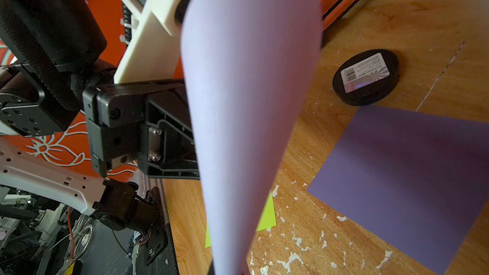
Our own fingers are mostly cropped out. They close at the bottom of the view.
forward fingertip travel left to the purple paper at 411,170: 13.5 cm
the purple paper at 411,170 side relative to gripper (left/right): Right
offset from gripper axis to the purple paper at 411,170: 20.5 cm right / 4.0 cm down
